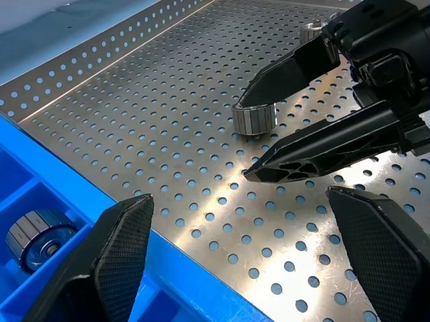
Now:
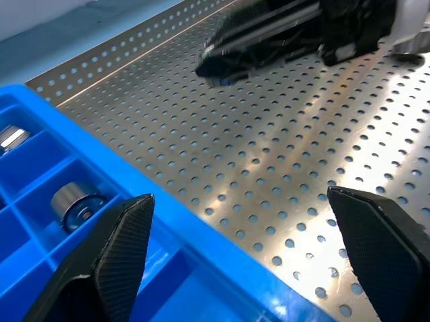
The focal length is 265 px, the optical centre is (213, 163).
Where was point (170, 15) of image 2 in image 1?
[145, 17]
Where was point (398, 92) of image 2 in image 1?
hidden
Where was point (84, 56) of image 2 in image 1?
[51, 64]
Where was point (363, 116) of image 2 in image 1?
hidden
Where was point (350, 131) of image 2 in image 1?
hidden
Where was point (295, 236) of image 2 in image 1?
[295, 257]
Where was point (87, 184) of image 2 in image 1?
[50, 213]
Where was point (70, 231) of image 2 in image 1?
[33, 269]
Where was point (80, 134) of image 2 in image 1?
[41, 154]
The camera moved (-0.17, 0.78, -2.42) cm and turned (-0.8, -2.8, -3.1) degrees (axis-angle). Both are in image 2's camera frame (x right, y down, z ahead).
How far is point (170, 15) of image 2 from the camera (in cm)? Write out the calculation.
Match in image 1: (145, 17)
Lens distortion: small
Without the rotation = (145, 17) rotated by (0.8, 2.8, 3.1) degrees = (166, 11)
Parallax in x = 166 − 170 = -4 px, too small to triangulate
Depth by eye ≈ 39.6 cm
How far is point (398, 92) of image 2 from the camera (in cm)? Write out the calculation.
Match in image 1: hidden, so can't triangulate
Depth by eye ≈ 26.2 cm
